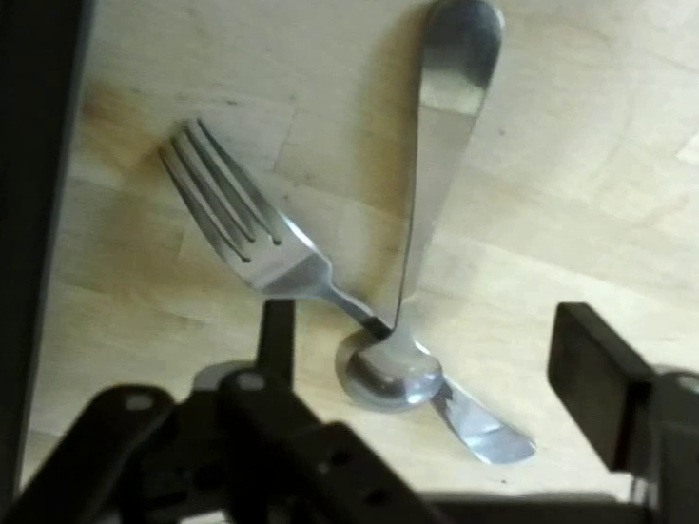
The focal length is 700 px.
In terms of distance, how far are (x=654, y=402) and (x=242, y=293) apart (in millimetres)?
146

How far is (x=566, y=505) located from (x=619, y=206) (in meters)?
0.136

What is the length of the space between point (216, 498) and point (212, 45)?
0.381ft

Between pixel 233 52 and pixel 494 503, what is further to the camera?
pixel 233 52

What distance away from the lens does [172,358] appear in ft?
0.852

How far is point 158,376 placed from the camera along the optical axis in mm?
267

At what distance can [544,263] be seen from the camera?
0.751 ft

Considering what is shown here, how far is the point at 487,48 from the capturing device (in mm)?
180

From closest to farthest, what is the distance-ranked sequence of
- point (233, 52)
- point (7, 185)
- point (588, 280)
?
point (7, 185)
point (233, 52)
point (588, 280)

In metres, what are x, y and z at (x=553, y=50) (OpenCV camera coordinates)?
(0.051, -0.053, 0.182)

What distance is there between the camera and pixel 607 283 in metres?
0.234

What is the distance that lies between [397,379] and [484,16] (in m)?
0.137

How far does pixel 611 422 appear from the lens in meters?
0.139

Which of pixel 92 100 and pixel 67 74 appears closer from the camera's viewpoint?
pixel 67 74

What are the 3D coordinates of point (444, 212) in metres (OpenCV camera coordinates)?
(0.029, -0.015, 0.216)

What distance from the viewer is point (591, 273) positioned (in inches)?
9.11

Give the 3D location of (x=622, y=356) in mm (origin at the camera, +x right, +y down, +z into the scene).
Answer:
(52, 18, 140)

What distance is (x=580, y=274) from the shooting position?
23.2cm

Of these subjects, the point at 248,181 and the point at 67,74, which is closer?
the point at 67,74

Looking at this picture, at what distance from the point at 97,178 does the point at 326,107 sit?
0.241 ft

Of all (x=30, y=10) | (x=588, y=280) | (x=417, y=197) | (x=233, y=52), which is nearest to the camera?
(x=30, y=10)

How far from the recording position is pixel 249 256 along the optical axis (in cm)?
21.0

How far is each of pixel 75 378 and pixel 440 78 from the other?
7.17 inches
